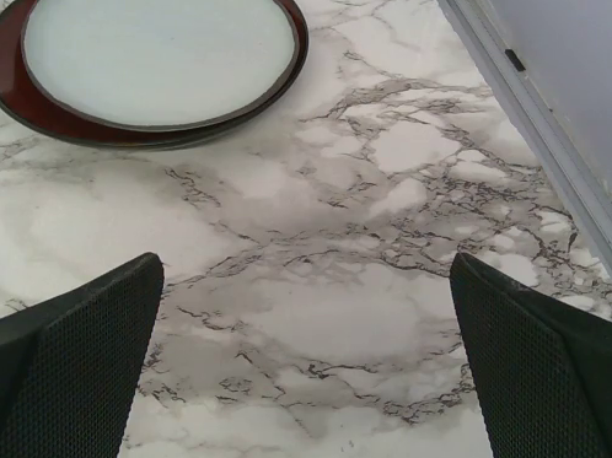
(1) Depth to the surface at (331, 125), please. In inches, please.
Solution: The surface at (331, 125) sits about 12.1 in away.
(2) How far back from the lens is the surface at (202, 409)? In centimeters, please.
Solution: Depth: 20.8 cm.
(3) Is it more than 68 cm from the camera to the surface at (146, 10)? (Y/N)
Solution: N
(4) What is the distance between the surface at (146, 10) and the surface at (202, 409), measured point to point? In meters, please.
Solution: Estimated: 0.268 m.
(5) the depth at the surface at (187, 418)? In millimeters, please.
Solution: That's 205 mm.
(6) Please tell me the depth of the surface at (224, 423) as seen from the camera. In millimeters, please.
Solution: Looks like 205 mm.
